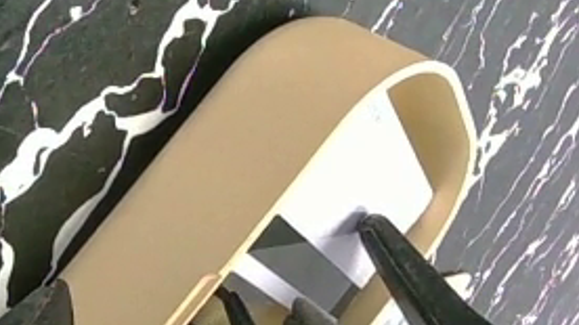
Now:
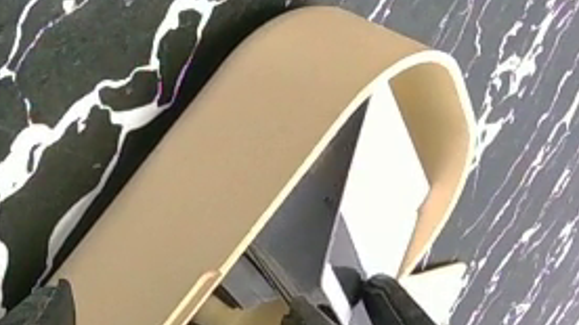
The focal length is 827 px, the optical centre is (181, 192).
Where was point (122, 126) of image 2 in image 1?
[127, 132]
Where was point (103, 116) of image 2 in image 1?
[109, 121]
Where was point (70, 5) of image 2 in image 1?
[77, 12]
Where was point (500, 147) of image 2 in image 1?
[504, 159]
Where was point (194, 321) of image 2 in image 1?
[194, 323]
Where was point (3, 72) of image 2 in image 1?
[11, 77]
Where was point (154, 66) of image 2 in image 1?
[158, 73]
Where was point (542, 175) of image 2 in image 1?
[547, 187]
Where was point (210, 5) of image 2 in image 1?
[215, 14]
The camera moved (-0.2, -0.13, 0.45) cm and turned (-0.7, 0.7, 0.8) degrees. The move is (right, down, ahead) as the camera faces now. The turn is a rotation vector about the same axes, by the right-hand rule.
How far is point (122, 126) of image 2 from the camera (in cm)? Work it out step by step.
In image 1: (127, 132)
Lens distortion: small
Without the rotation = (127, 132) rotated by (0.7, -0.7, -0.8) degrees = (116, 123)
Parallax in x = 116 - 122 = -6 px, too small to triangulate
Depth ≈ 20.7 cm
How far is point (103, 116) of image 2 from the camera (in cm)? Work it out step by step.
In image 1: (109, 121)
Lens distortion: small
Without the rotation = (109, 121) rotated by (0.7, -0.7, -0.8) degrees = (98, 112)
Parallax in x = 98 - 103 = -5 px, too small to triangulate
Depth ≈ 20.0 cm
